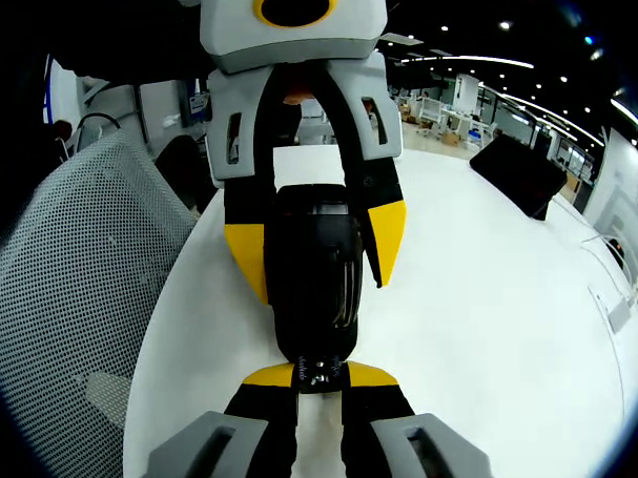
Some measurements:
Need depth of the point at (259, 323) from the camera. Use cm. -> 14 cm
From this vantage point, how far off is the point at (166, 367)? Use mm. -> 109 mm
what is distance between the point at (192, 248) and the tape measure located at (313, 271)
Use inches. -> 7 in
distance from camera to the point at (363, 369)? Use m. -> 0.09 m
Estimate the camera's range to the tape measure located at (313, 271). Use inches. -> 4 in
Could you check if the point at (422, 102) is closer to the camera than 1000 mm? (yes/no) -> No
